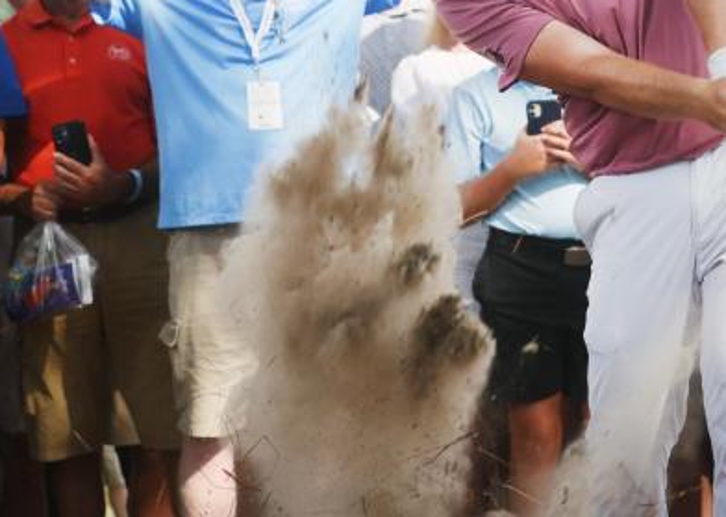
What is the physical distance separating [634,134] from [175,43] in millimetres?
2703

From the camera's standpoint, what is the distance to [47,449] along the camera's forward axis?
28.0 ft

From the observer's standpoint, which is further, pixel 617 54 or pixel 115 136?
pixel 115 136

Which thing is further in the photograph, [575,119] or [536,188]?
[536,188]

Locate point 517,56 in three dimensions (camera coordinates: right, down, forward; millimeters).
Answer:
(370, -485, 5721)

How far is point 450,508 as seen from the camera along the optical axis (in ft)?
18.5

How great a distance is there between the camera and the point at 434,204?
5.91m

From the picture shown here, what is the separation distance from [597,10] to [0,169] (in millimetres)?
3315

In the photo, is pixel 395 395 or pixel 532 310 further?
pixel 532 310

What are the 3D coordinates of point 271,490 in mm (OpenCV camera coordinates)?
(-212, 538, 5624)

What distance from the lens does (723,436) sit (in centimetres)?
579

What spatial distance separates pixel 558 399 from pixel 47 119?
2078 mm

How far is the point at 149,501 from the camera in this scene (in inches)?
340

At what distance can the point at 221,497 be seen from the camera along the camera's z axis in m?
8.12

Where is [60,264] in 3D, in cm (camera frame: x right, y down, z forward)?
(-101, 2, 810)

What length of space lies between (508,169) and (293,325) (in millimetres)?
2842

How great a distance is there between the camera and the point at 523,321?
846cm

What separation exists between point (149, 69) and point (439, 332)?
2808mm

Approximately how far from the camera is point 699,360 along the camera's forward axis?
601 cm

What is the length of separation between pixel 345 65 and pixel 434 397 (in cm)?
289

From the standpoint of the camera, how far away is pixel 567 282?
27.6 feet
